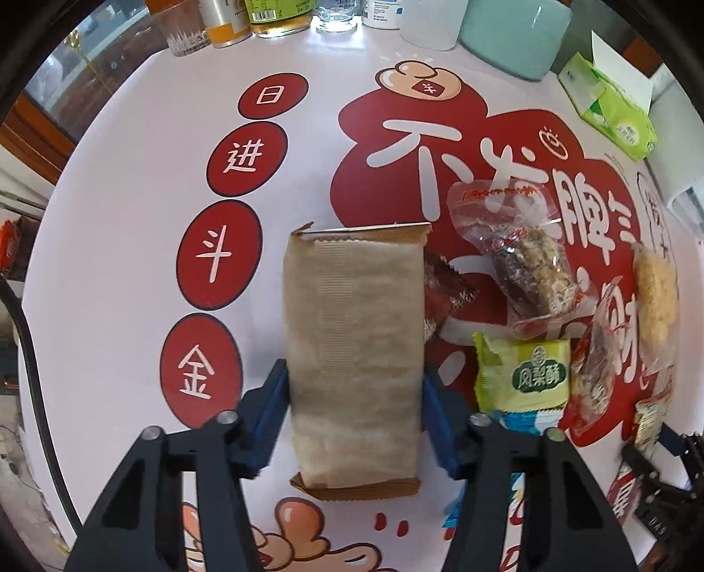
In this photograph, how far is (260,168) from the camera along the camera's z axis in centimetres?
14.3

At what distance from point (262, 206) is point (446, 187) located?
105mm

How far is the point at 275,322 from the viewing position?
0.417 feet

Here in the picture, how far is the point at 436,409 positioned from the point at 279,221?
0.116 metres

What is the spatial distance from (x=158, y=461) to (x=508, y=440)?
0.339 ft

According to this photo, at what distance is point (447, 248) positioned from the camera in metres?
0.134

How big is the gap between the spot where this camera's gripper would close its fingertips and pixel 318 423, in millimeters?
36

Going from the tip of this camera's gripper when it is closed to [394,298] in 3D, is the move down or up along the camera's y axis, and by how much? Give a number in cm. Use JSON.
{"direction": "up", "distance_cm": 3.5}

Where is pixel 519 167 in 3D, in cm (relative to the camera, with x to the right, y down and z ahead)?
(11.9, -9.2, 14.6)

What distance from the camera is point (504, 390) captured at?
105 mm

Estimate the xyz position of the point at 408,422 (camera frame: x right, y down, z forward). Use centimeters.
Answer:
(2.4, 5.1, 10.0)

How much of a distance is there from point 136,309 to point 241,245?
81 millimetres

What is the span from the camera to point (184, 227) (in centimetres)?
13.6

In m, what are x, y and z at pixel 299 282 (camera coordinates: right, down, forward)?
(-0.019, -0.006, 0.101)

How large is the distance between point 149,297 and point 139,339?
26mm

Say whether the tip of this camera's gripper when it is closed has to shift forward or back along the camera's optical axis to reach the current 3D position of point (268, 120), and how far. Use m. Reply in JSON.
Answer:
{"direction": "forward", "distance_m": 0.020}

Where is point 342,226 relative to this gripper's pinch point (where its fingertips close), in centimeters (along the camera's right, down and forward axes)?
(-0.4, -7.2, 0.5)

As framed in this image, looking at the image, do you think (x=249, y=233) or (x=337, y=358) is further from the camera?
(x=249, y=233)

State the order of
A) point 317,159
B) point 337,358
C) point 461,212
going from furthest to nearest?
point 317,159 → point 461,212 → point 337,358

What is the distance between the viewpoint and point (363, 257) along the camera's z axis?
10.0cm

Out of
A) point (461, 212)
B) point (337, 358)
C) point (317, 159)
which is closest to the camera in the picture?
point (337, 358)

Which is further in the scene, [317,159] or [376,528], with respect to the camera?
[317,159]

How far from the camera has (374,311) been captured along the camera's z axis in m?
0.100

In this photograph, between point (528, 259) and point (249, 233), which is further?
point (249, 233)

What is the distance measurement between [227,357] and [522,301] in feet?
0.475

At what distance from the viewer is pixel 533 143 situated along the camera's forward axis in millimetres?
152

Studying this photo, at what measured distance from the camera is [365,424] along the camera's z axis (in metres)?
0.100
